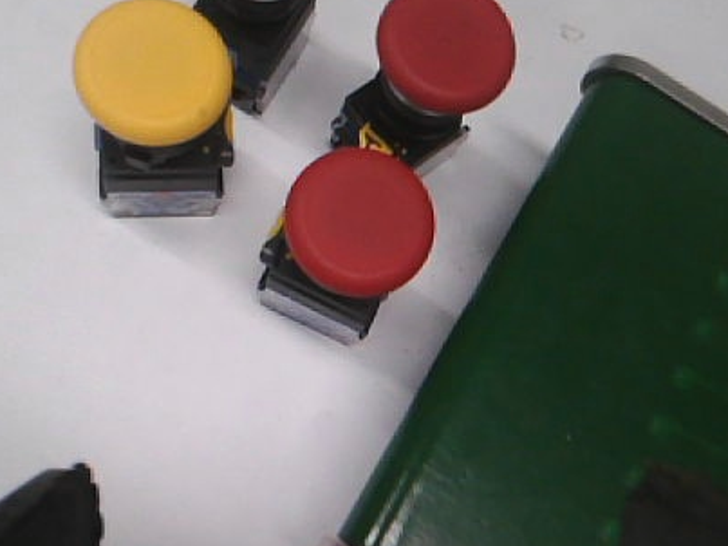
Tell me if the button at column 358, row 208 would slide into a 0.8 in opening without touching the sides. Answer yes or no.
no
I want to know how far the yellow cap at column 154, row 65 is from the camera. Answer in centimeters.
About 22 cm from the camera.
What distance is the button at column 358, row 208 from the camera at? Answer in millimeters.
222 mm, roughly.
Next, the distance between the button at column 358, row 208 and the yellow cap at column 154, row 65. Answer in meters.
I get 0.06 m.
